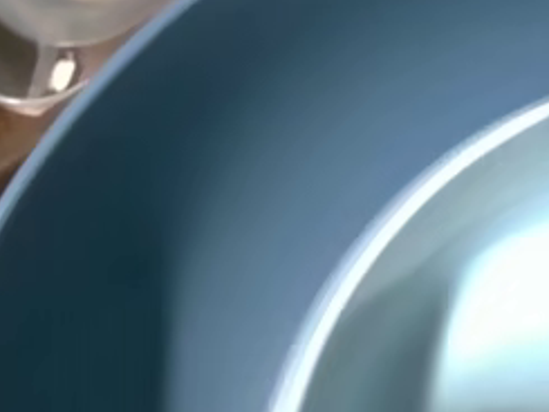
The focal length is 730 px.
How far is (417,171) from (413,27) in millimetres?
26

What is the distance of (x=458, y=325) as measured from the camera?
0.13 meters

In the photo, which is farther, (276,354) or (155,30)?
(276,354)

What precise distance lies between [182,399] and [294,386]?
20 mm

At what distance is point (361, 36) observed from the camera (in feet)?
0.37

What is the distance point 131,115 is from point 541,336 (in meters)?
0.08

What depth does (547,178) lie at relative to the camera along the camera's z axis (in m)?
0.13

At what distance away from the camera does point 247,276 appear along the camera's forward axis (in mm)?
123

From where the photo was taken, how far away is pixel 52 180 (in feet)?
0.32

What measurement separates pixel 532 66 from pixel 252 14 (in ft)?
0.16

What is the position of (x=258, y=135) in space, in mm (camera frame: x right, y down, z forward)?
(-2, -11, 115)

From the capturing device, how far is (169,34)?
0.10 meters

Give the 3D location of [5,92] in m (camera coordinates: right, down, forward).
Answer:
(-0.050, -0.021, 0.141)

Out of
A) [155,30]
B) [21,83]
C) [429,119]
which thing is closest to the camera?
[155,30]

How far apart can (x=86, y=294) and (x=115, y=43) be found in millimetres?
58

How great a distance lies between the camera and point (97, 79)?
0.10 metres

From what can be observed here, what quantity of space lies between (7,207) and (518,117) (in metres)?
0.08

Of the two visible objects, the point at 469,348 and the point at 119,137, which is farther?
the point at 469,348

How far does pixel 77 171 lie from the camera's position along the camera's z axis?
101 mm

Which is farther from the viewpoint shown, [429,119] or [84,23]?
[84,23]

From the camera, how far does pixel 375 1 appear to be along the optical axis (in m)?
0.11

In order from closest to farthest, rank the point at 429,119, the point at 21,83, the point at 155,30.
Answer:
the point at 155,30, the point at 429,119, the point at 21,83

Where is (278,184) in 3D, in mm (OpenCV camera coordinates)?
(1, -3, 120)
